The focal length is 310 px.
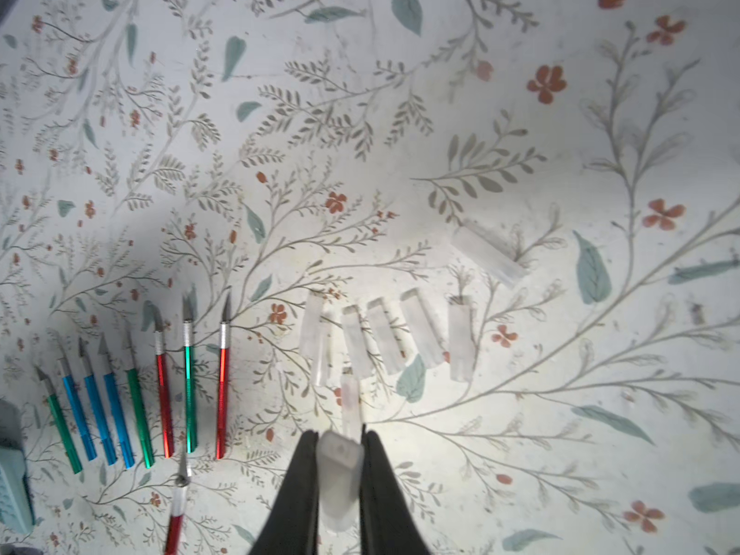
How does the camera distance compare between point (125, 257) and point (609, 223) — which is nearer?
point (609, 223)

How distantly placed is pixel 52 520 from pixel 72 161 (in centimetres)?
43.6

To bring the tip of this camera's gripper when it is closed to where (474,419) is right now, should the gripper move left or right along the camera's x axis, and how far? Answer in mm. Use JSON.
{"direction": "right", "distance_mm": 69}

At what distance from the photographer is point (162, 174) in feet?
0.841

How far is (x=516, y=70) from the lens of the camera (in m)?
0.168

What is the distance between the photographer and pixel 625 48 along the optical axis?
0.504 feet

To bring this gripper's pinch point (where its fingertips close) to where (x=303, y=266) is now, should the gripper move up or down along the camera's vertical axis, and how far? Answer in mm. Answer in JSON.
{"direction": "up", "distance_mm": 57}

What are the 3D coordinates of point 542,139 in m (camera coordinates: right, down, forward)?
(0.087, -0.066, 0.168)

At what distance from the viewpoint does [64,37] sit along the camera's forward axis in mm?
281

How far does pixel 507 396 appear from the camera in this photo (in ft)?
0.611

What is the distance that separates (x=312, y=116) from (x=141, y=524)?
1.379 feet

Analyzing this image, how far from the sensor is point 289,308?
0.747 ft

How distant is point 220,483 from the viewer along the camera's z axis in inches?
10.64

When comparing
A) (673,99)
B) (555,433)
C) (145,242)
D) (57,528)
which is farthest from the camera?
(57,528)

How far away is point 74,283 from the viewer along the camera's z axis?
12.37 inches

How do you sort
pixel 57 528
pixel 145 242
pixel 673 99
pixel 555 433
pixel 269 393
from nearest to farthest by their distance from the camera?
pixel 673 99, pixel 555 433, pixel 269 393, pixel 145 242, pixel 57 528

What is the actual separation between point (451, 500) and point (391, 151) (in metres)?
0.207

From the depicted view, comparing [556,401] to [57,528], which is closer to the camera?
[556,401]

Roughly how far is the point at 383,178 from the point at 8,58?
47.5 cm

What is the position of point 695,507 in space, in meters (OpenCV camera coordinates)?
(0.153, 0.101, 0.165)

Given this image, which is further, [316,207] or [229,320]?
[229,320]

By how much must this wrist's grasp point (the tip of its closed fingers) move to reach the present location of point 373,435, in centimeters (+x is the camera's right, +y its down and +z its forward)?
(0.8, -0.8, -0.7)

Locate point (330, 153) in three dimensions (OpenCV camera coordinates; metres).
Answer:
(-0.028, -0.077, 0.205)

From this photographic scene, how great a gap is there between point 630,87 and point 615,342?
0.370ft

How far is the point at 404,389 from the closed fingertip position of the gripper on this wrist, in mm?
115

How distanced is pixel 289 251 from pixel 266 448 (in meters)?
0.152

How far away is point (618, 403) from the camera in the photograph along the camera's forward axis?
6.68 inches
